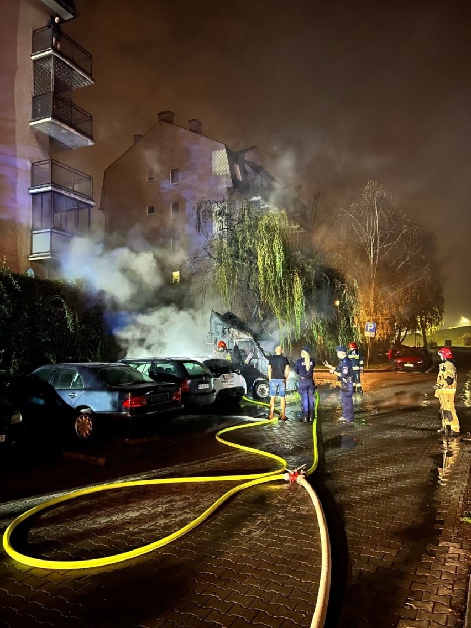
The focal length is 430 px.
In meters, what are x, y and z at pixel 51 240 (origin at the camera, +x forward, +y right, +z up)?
(17.42, -7.50, 2.98)

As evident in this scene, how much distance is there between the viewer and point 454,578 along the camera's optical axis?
3.21 m

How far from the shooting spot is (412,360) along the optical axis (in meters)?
24.5

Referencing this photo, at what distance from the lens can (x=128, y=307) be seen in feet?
56.7

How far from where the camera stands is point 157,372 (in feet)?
34.0

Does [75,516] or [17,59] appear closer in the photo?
[75,516]

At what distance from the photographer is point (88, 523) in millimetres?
4223

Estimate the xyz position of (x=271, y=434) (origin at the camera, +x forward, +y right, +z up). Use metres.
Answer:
(8.24, 0.70, -2.32)

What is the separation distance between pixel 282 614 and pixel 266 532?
1238 mm

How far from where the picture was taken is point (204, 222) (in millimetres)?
17938

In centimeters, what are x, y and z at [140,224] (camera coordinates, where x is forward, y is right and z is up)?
(2900, -645, 604)

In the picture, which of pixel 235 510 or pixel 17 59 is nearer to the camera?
pixel 235 510

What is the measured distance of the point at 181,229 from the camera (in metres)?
27.7

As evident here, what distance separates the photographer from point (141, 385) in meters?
7.70

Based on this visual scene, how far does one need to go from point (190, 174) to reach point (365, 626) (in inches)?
1096

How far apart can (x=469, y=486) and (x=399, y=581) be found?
268 centimetres

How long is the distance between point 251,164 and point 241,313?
53.1 ft

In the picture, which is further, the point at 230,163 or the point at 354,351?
the point at 230,163

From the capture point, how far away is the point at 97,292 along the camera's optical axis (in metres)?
15.0

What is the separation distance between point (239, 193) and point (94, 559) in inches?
1021

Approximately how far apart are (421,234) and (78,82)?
26.5 meters

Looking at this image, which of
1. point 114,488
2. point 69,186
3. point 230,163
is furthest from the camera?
point 230,163

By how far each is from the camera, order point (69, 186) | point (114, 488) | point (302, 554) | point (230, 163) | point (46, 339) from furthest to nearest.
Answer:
point (230, 163) > point (69, 186) > point (46, 339) > point (114, 488) > point (302, 554)
